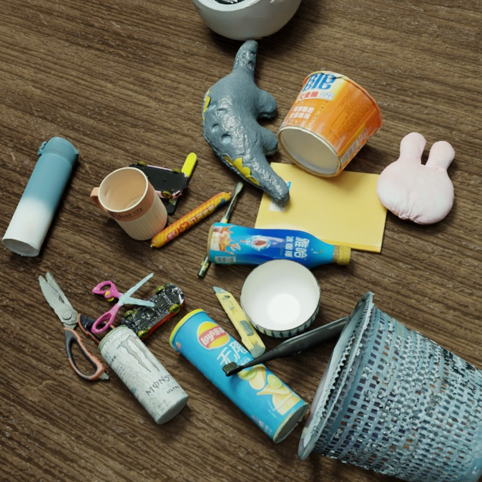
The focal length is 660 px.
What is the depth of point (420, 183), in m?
1.02
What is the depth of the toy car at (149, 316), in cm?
101.8
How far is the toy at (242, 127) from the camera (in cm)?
114.8
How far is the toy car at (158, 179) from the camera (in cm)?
113.8
